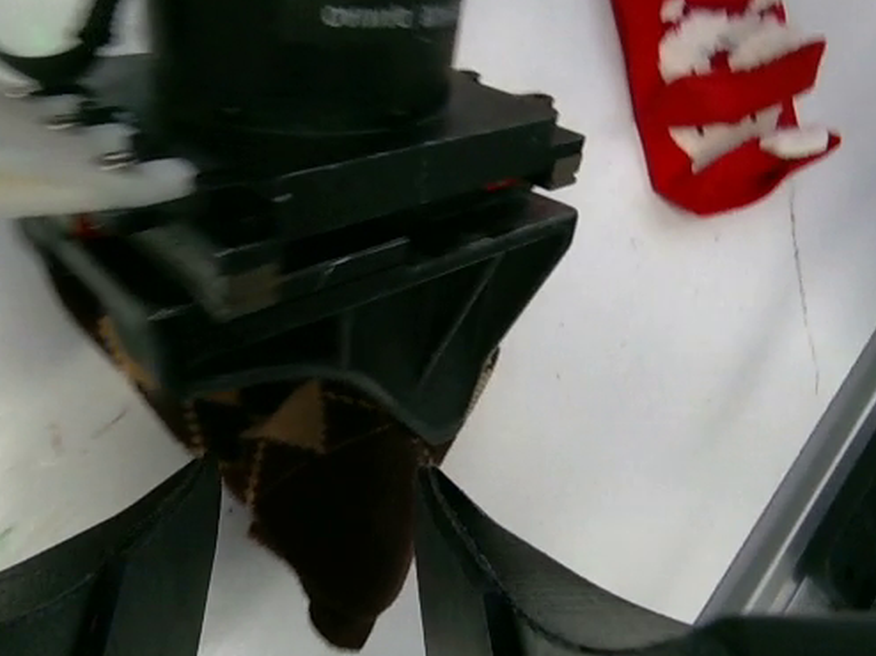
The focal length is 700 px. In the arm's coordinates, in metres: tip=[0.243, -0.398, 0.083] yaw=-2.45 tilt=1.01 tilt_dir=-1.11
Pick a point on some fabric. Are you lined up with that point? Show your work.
Fabric: at (719, 64)
Spot straight below the gripper: (277, 474)
Gap right in the image ≈ 0.177 m
Gap up in the image ≈ 0.159 m
Image right, in the arm's axes = (cos(yaw), sin(yaw)) = (cos(-2.45), sin(-2.45)) = (-0.770, -0.638)
Image up, in the arm's axes = (-sin(yaw), cos(yaw)) = (0.638, -0.770)
Move = gap right · image right + gap up · image up = 0.177 · (-0.770, -0.638) + 0.159 · (0.638, -0.770) = (-0.035, -0.235) m
Target = tip + move = (0.243, -0.398) + (-0.035, -0.235) = (0.208, -0.633) m
Distance to move = √((-0.035)² + (-0.235)²) = 0.238 m
Lined up (within 0.02 m)? 0.238 ≥ 0.02, so no
